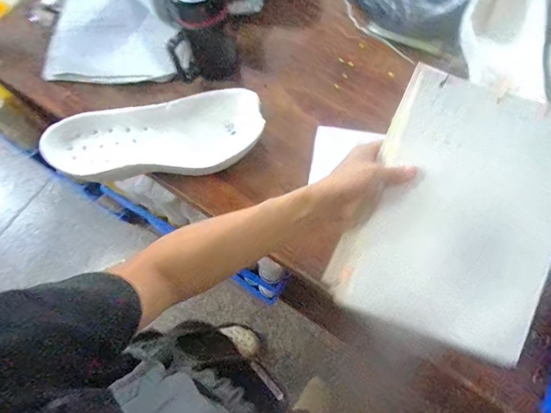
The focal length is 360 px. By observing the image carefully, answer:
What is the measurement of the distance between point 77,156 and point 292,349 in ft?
3.43

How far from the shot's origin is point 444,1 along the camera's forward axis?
562 mm

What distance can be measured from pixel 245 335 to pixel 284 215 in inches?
38.01

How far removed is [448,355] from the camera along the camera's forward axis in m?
1.11

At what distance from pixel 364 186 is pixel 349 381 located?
103.7cm

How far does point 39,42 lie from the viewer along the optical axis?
0.64 metres

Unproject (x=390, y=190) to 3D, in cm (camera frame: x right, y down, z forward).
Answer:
(13.8, -1.9, 42.8)

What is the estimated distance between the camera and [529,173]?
1.343 feet

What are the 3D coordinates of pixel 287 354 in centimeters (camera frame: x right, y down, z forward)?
(4.3, 52.6, 129.1)

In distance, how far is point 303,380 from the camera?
1270 mm

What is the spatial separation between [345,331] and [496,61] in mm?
1021

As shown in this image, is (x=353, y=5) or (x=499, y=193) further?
(x=353, y=5)

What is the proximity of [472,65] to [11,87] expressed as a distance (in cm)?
66.2

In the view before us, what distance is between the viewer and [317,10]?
0.65 metres

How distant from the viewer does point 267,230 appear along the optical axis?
1.332 feet

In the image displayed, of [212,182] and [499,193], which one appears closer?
[499,193]

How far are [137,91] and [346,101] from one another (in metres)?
0.33

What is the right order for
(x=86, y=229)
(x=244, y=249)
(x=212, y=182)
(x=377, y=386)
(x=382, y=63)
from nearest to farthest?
(x=244, y=249) → (x=212, y=182) → (x=382, y=63) → (x=377, y=386) → (x=86, y=229)

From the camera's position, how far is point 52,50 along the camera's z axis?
1.982 ft

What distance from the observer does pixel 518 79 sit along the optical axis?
51.4cm

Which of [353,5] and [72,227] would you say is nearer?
[353,5]

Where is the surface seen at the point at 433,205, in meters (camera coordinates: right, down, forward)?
(0.191, -0.001, 0.431)

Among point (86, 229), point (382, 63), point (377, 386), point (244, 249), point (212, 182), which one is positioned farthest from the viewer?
point (86, 229)
